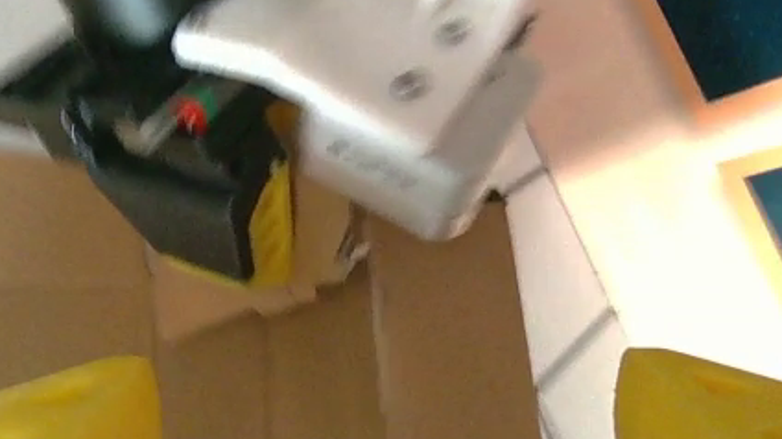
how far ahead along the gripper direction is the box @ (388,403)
50 mm
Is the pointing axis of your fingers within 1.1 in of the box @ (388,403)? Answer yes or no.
no
